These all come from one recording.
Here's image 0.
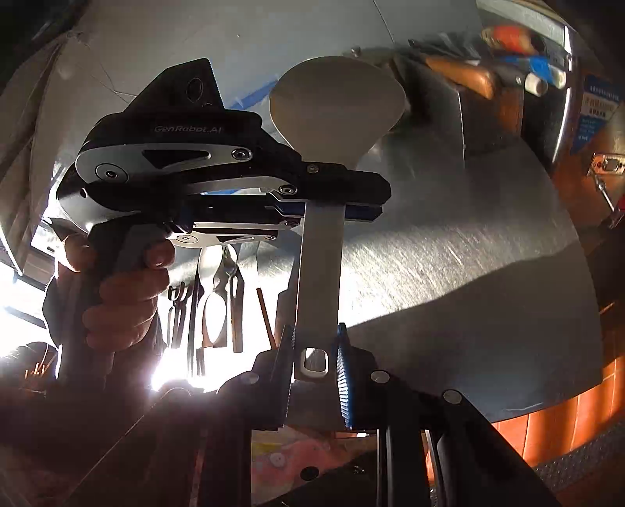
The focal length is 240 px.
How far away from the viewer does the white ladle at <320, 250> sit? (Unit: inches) 5.2 inches
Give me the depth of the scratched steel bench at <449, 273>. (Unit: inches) 9.3 inches
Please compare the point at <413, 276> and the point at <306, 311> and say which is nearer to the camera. The point at <306, 311>
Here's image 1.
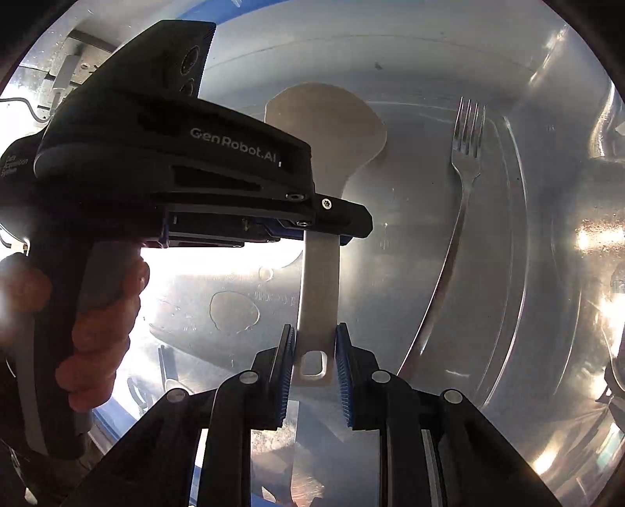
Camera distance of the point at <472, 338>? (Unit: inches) 5.5 inches
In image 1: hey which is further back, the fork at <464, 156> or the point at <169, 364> The point at <169, 364>
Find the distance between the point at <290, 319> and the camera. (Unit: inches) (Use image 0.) 12.5 inches
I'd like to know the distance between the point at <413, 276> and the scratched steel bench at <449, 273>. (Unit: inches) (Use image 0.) 1.7 inches
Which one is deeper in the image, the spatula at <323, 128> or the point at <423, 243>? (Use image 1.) The point at <423, 243>
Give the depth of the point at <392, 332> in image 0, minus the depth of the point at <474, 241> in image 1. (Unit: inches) 4.3 inches
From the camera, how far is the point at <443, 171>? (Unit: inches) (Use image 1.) 5.6 inches
